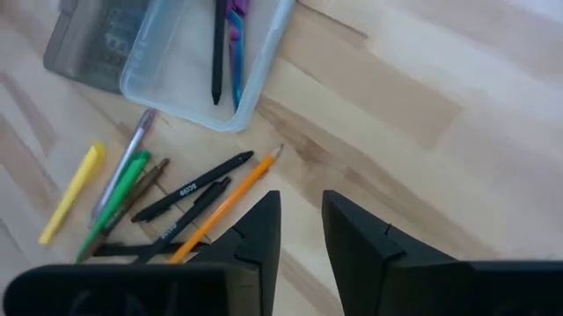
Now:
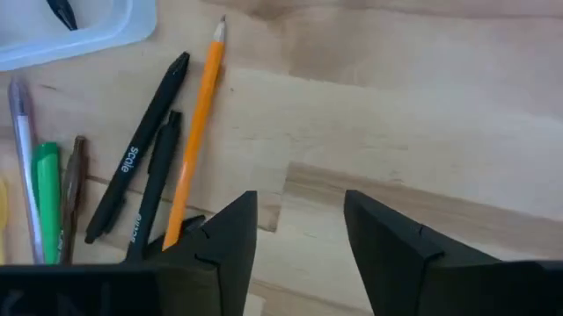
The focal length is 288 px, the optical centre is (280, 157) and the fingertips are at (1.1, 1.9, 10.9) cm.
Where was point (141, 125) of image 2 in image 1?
[205, 174]
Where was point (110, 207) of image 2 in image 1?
[157, 208]
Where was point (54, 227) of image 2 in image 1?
[118, 200]
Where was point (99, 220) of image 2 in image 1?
[147, 212]
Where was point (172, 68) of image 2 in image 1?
[240, 156]
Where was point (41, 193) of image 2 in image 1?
[124, 177]
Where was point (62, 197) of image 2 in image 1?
[133, 186]
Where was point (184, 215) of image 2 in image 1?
[200, 239]
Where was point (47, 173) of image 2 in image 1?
[135, 168]
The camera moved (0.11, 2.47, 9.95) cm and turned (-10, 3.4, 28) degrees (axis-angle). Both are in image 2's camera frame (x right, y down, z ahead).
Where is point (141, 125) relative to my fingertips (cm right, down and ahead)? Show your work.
Match in image 1: (205, 174)
Lens distortion: small
Without the rotation = (205, 174) rotated by (10, -3.4, -28) degrees = (193, 163)
Shift in x = 193 - 141 = 52 px
Pixels from centre = 193 - 280 = -87 px
Depth = (focal length · move right - pixels from centre · move ahead) / shift = (288 · 0.11 - (-87) · 9.95) / 52 = (31.68 - (-865.65)) / 52 = 897.33 / 52 = 17.3 cm
Right of the camera = (x - centre x) · depth / focal length = (141 - 280) · 17.3 / 288 = -8.3 cm
Down from the camera = (y - centre y) · depth / focal length = (125 - 157) · 17.3 / 288 = -1.9 cm
From the fingertips = (right, down, depth) - fingertips = (-8.3, -1.9, 17.3) - (1.1, 1.9, 10.9) = (-9.4, -3.8, 6.4) cm
Is that point where the fingertips would close? no
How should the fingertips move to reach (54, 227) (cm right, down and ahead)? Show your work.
Match in image 1: (118, 200)
Lens distortion: small
Without the rotation = (118, 200) rotated by (10, -3.4, -28) degrees = (129, 227)
Shift in x = 129 - 54 = 75 px
Pixels from centre = 129 - 280 = -151 px
Depth = (focal length · move right - pixels from centre · move ahead) / shift = (288 · 0.11 - (-151) · 9.95) / 75 = (31.68 - (-1502.45)) / 75 = 1534.13 / 75 = 20.5 cm
Right of the camera ≈ -16.3 cm
Down from the camera ≈ 5.1 cm
From the fingertips = (right, down, depth) - fingertips = (-16.3, 5.1, 20.5) - (1.1, 1.9, 10.9) = (-17.4, 3.2, 9.6) cm
Is that point where the fingertips would close? no
